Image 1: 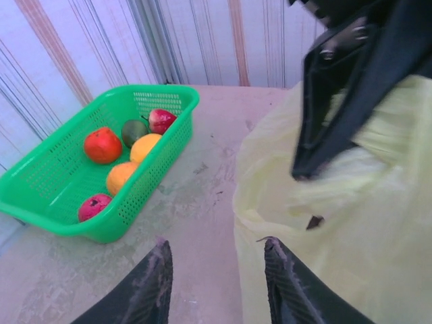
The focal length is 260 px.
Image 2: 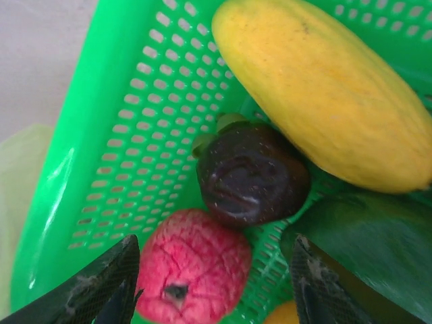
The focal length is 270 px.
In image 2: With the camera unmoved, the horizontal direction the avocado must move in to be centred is left.
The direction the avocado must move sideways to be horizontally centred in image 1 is right.
